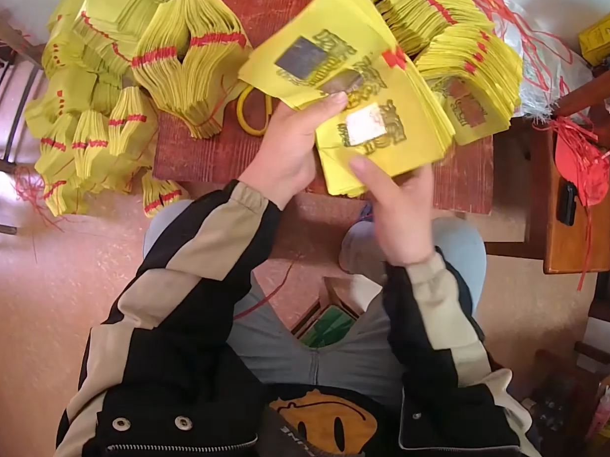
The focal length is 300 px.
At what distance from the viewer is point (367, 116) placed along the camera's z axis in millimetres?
297

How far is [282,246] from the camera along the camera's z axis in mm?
907

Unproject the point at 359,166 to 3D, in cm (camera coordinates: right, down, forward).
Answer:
(5.3, -6.1, 29.0)

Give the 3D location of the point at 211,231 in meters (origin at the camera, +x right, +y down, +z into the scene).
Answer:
(-0.095, 0.004, 0.299)

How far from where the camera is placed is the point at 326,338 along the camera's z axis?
0.592 m

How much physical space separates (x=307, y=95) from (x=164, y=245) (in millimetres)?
228

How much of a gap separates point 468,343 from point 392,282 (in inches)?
4.80

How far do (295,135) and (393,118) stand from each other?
10.2 centimetres

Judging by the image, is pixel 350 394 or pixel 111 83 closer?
pixel 350 394

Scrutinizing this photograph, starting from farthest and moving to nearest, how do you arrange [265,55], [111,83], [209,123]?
[111,83] → [209,123] → [265,55]

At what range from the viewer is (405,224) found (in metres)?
0.296

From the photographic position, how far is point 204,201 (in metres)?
0.315

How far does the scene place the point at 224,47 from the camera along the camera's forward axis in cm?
31.9

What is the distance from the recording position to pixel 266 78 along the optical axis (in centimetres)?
27.5

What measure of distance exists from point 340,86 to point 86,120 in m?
0.701

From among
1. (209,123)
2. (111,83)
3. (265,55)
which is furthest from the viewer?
(111,83)

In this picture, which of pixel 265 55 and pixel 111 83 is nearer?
pixel 265 55

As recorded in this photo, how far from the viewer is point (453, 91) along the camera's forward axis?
0.425m

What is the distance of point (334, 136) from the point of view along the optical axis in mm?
322

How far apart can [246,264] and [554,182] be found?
0.745 meters

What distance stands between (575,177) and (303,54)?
2.516 feet

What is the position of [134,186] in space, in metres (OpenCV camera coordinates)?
(-0.568, -0.133, 0.889)
